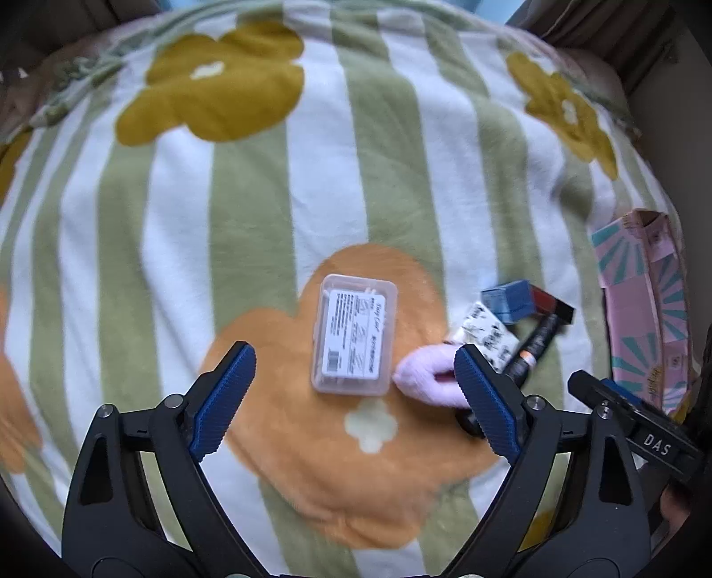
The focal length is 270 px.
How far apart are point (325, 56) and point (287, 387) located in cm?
38.3

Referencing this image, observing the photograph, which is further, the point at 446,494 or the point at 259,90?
the point at 259,90

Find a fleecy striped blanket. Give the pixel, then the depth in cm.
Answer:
[249,214], 22.4 cm

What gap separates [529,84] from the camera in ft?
1.024

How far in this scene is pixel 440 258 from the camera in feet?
0.816

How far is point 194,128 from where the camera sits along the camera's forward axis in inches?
8.81

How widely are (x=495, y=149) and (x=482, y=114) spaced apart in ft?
0.163

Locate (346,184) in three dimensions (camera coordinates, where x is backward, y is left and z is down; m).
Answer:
(-0.243, 0.008, -0.084)

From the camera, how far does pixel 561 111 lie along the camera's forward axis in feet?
1.009

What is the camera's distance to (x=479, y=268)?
0.254 m

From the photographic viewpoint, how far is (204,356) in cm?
19.1

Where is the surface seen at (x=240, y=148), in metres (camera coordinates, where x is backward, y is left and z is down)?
(-0.229, 0.111, -0.123)

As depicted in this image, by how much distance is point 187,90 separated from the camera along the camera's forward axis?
0.236 meters

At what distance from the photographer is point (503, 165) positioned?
261mm

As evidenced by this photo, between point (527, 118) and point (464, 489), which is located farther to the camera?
point (527, 118)

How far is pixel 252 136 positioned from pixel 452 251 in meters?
0.227

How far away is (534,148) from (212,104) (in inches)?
15.19
